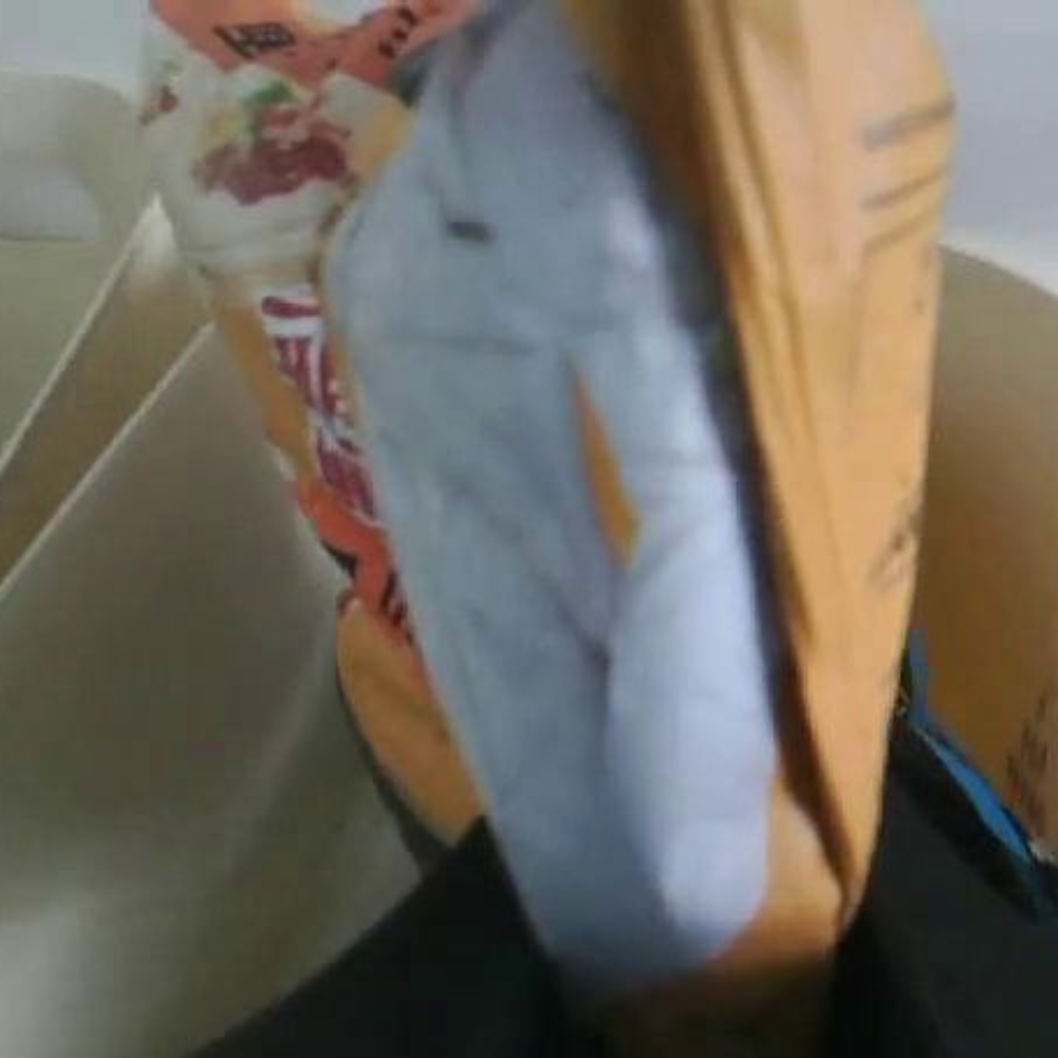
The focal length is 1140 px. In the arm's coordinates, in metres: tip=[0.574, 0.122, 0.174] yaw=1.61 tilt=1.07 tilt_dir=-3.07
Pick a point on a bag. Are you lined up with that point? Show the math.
Bag: pixel (640, 464)
Where the gripper would land if it went straight down: (696, 808)
Offset right in the image ≈ 0.000 m
Offset up in the image ≈ -0.011 m, ignoring height (the point only appears above the landing spot because of the viewpoint)
Image right, in the arm's axes = (cos(yaw), sin(yaw)) = (cos(1.61), sin(1.61)) = (-0.039, 0.999)
Image up, in the arm's axes = (-sin(yaw), cos(yaw)) = (-0.999, -0.039)
Move = offset right × image right + offset up × image up = 0.000 × (-0.039, 0.999) + (-0.011) × (-0.999, -0.039) = (0.011, 0.000) m
New position = tip + move = (0.574, 0.122) + (0.011, 0.000) = (0.585, 0.122) m
Distance to move = √(0.011² + 0.000²) = 0.011 m
Lined up (within 0.02 m)? 0.011 < 0.02, so yes
